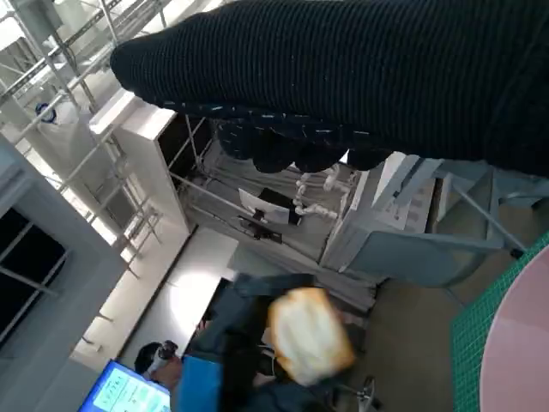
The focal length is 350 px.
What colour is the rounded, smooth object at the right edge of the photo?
It is pale pink.

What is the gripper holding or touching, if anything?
A slice of toasted bread, it seems

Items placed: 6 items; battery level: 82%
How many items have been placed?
6 items have been placed.

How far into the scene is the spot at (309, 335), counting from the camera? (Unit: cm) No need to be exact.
19

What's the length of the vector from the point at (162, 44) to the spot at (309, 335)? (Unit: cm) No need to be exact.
16

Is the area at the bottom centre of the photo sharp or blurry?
Blurry

